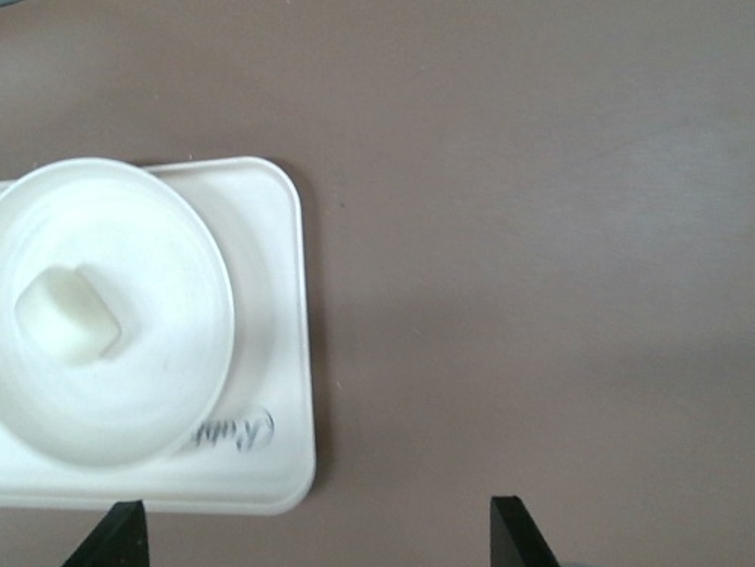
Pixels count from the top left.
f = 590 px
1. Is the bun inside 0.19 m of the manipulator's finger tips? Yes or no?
no
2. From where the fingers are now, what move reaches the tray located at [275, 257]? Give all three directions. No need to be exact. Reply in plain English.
Roughly 0.04 m to the left, 0.06 m up and 0.20 m forward.
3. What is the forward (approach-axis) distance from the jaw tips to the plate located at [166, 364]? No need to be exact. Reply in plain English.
0.21 m along the approach axis.
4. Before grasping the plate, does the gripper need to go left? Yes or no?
yes
